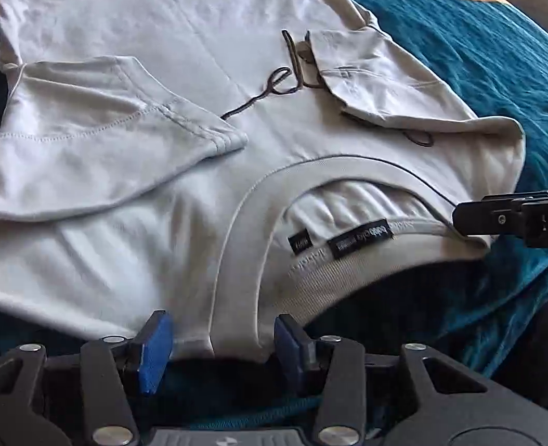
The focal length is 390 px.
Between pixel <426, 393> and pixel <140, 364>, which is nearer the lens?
Pixel <426, 393>.
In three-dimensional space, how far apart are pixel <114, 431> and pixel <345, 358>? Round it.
Approx. 6 centimetres.
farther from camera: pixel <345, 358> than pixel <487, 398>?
Yes.
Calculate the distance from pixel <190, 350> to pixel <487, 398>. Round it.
Approx. 12 centimetres.
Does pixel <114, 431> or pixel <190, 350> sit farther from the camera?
Pixel <190, 350>.
